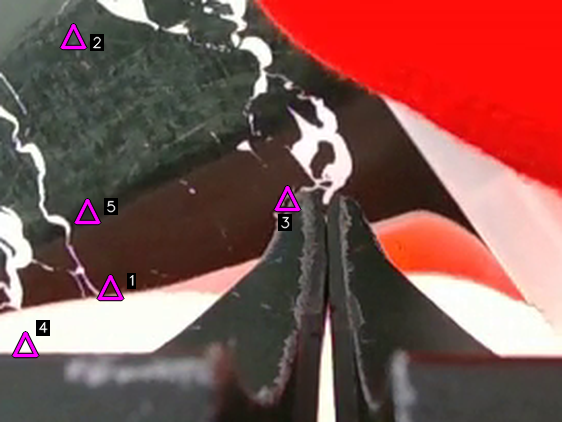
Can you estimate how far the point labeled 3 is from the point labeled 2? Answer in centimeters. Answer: 7.9 centimetres
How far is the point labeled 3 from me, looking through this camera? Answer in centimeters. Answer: 23.9 centimetres
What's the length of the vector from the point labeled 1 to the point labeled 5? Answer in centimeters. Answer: 2.6 centimetres
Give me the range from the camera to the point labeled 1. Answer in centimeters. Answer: 26.4 centimetres
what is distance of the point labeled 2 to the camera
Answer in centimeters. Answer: 23.7 centimetres
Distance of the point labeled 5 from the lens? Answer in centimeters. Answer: 25.6 centimetres
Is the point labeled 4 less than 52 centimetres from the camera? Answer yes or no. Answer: Yes
